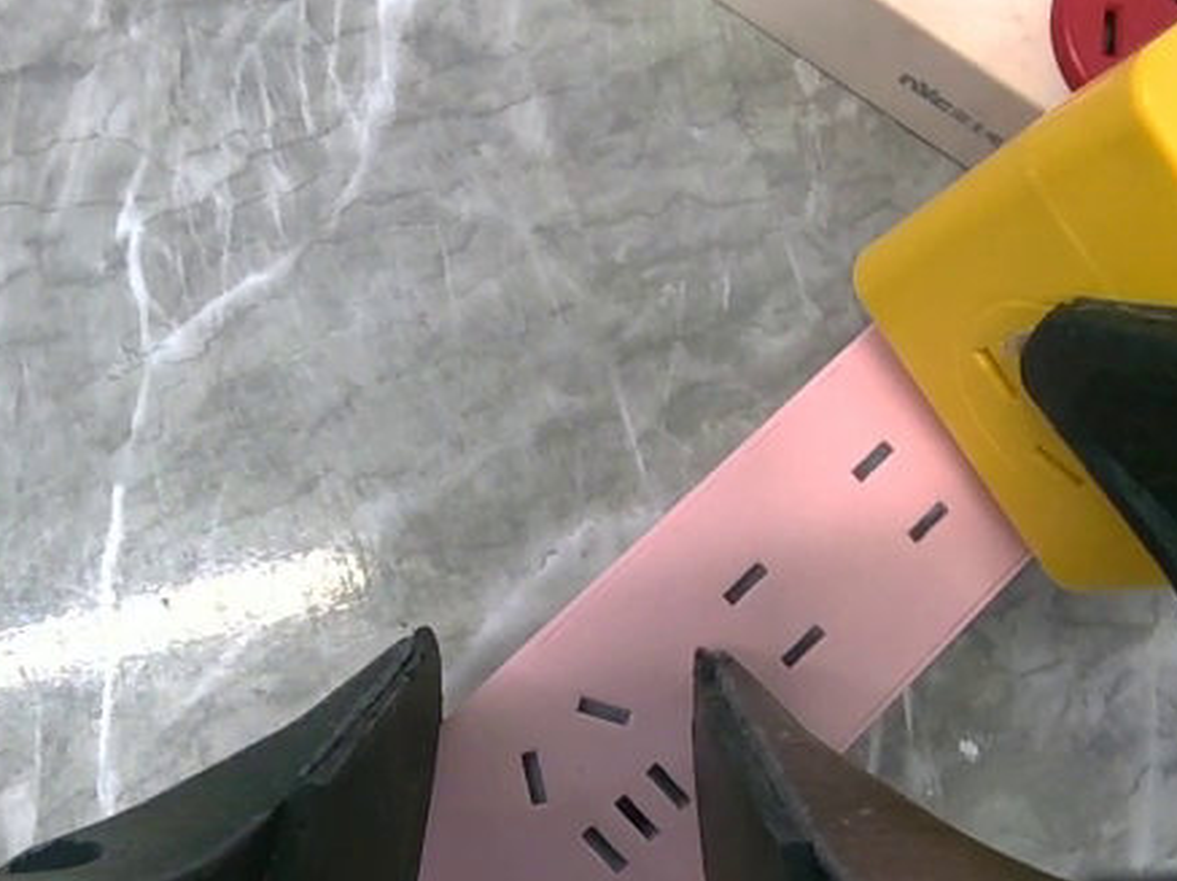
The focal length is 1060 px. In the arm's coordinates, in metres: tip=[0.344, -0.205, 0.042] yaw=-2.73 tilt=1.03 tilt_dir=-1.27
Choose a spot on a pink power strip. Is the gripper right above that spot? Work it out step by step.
Pink power strip: at (841, 548)
Spot straight below the gripper: (563, 668)
Gap right in the image ≈ 0.041 m
Gap up in the image ≈ 0.018 m
Image right, in the arm's axes = (cos(yaw), sin(yaw)) = (cos(-2.73), sin(-2.73)) = (-0.916, -0.400)
Image up, in the arm's axes = (-sin(yaw), cos(yaw)) = (0.400, -0.916)
Move = gap right × image right + gap up × image up = 0.041 × (-0.916, -0.400) + 0.018 × (0.400, -0.916) = (-0.030, -0.033) m
Target = tip + move = (0.344, -0.205) + (-0.030, -0.033) = (0.314, -0.238) m
Length of the move = √((-0.030)² + (-0.033)²) = 0.045 m
Lined up (within 0.02 m)? 0.045 ≥ 0.02, so no
